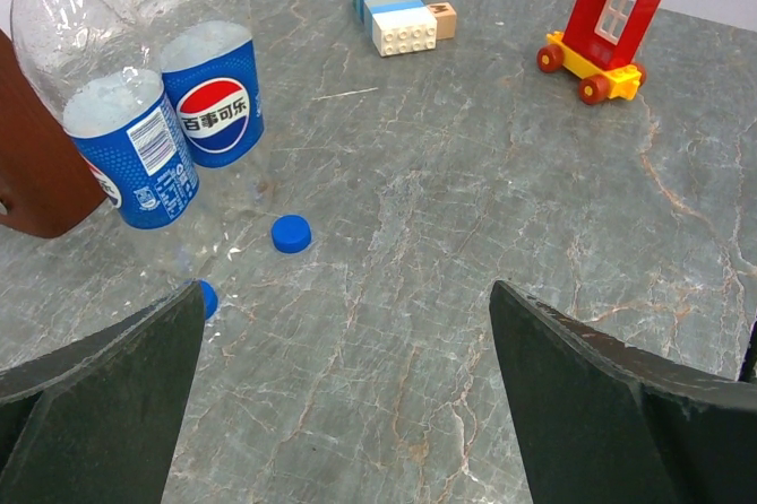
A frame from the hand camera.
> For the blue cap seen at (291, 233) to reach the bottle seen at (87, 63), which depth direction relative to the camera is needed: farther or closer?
Closer
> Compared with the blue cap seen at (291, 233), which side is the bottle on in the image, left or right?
Left
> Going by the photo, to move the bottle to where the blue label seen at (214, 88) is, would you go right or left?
Right
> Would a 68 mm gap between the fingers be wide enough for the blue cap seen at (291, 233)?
Yep
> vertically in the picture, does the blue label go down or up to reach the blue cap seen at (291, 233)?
Down
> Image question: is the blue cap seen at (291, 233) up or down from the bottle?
Down
